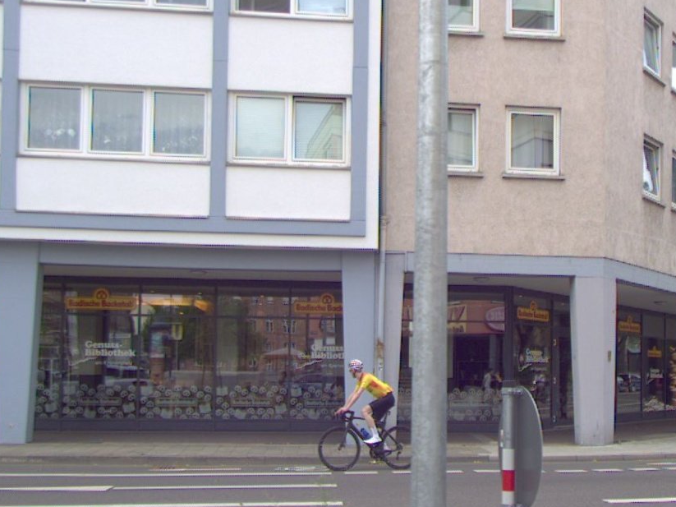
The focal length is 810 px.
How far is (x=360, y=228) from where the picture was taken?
15907mm

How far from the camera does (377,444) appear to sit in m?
12.9

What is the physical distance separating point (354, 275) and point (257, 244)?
6.59 feet

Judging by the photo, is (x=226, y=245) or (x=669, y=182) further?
(x=669, y=182)

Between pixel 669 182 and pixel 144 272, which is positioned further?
pixel 669 182

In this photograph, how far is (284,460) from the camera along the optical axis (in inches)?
520

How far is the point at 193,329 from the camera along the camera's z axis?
2534cm

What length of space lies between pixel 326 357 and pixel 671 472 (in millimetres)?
9206

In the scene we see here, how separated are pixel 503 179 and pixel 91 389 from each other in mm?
11834

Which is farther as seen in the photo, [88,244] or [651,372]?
[651,372]

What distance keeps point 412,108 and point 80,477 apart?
333 inches

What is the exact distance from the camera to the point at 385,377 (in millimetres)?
13002

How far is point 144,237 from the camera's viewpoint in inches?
631

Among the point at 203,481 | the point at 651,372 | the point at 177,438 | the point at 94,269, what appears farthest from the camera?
the point at 651,372

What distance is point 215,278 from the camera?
62.5ft

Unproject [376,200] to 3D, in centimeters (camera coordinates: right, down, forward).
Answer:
(80, -99, 1643)

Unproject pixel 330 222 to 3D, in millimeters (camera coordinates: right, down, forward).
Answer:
(-124, -568, 15873)

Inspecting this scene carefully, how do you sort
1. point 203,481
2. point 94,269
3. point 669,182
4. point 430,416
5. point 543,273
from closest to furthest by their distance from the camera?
1. point 430,416
2. point 203,481
3. point 543,273
4. point 94,269
5. point 669,182

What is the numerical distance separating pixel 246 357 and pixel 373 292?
10010 millimetres

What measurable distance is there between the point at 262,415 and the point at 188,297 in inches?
237

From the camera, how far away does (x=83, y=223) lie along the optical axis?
620 inches

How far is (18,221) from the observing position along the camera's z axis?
15.7 meters

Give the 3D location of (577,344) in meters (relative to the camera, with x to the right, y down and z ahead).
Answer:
(4.93, 1.80, 16.27)
